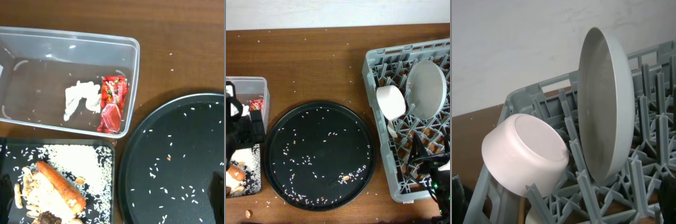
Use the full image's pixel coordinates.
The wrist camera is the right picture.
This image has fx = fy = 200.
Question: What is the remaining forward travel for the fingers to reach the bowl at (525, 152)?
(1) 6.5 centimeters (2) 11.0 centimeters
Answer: 2

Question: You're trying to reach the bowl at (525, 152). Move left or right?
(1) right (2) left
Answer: 2

